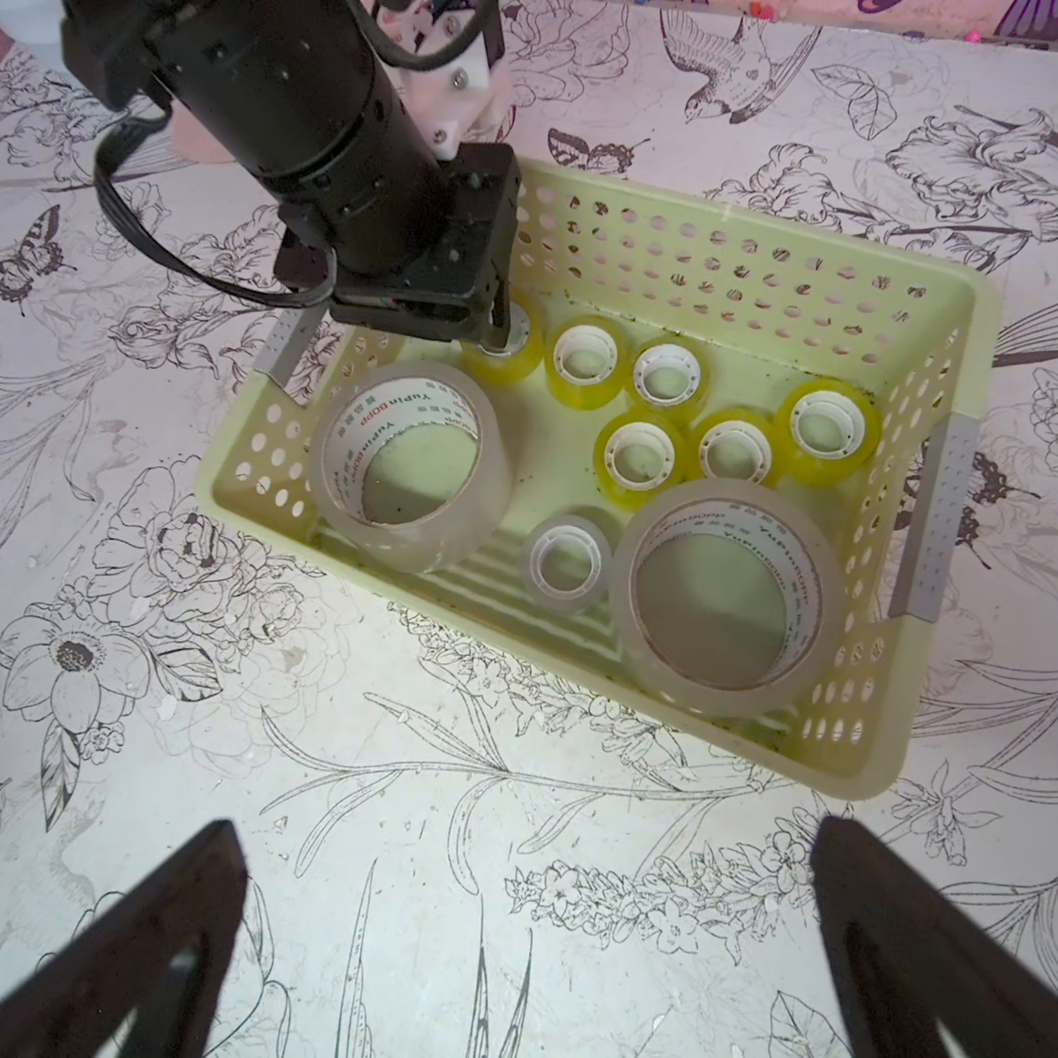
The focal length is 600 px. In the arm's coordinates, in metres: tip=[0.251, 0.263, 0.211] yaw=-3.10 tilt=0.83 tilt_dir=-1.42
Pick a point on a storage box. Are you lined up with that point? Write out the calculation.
Storage box: at (962, 301)
Where the gripper would land if it went straight down: (585, 792)
Gap right in the picture ≈ 0.165 m
Gap up in the picture ≈ 0.180 m
Picture right, in the arm's axes = (cos(yaw), sin(yaw)) = (cos(-3.10), sin(-3.10)) = (-0.999, -0.042)
Picture up, in the arm's axes = (-sin(yaw), cos(yaw)) = (0.042, -0.999)
Move = gap right × picture right + gap up × picture up = 0.165 × (-0.999, -0.042) + 0.180 × (0.042, -0.999) = (-0.157, -0.187) m
New position = tip + move = (0.251, 0.263) + (-0.157, -0.187) = (0.094, 0.076) m
Distance to move = √((-0.157)² + (-0.187)²) = 0.244 m
Lined up (within 0.02 m)? 0.244 ≥ 0.02, so no
